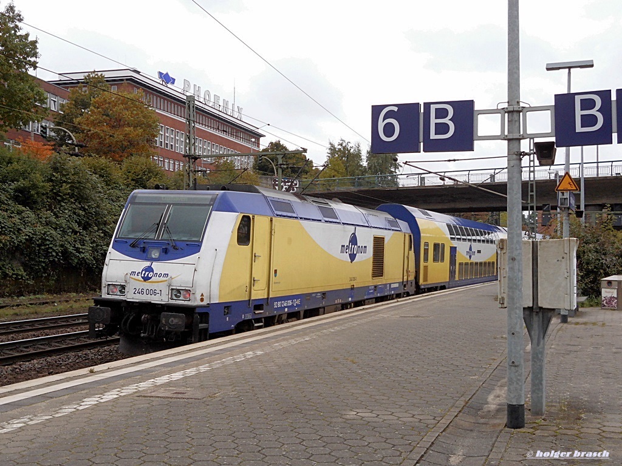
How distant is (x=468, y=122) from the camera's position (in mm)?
6484

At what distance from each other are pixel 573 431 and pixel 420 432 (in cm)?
134

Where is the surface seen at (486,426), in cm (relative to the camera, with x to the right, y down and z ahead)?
(161, 177, 595)

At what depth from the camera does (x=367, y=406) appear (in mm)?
6465

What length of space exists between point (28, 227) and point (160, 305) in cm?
1464

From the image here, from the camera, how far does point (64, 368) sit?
1089 centimetres

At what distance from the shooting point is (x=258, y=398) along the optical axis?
6.74 m

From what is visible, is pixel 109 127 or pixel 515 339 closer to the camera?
pixel 515 339

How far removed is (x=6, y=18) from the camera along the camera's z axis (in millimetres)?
29016

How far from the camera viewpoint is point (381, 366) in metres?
8.57

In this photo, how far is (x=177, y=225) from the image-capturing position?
11289 mm

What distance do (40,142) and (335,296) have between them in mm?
35372

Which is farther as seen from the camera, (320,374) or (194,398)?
(320,374)

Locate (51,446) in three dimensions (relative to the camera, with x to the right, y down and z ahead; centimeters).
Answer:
(-204, 168, 512)

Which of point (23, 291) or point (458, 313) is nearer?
point (458, 313)

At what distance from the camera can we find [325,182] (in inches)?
1772

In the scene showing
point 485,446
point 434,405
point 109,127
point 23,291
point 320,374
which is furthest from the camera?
point 109,127

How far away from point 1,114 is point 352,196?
918 inches

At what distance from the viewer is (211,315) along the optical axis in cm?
1064

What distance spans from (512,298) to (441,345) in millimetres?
4722

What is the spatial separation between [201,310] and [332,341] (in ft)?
7.24

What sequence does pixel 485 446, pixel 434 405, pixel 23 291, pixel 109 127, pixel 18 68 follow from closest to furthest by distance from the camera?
pixel 485 446 < pixel 434 405 < pixel 23 291 < pixel 18 68 < pixel 109 127

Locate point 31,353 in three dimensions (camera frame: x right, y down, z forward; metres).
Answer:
(-4.91, 2.12, 11.43)
